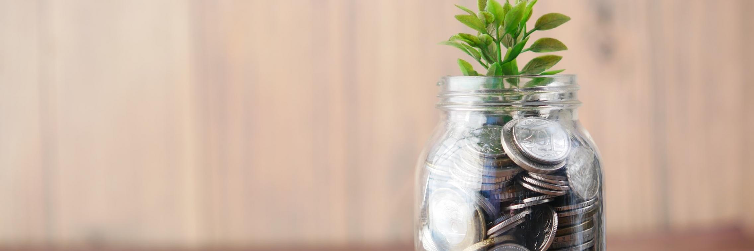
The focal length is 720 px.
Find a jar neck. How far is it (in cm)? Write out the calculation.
Location: (508, 94)
Opposite edges: (439, 95), (576, 94)
Apparent size = √((576 - 439)² + (95 - 94)²) = 137 px
Real size ≈ 5.1 cm
Depth = focal length × real size / apparent size = 720 × 5.1 / 137 = 26.8 cm
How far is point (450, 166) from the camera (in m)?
0.26
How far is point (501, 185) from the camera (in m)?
0.25
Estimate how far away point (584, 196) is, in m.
0.26
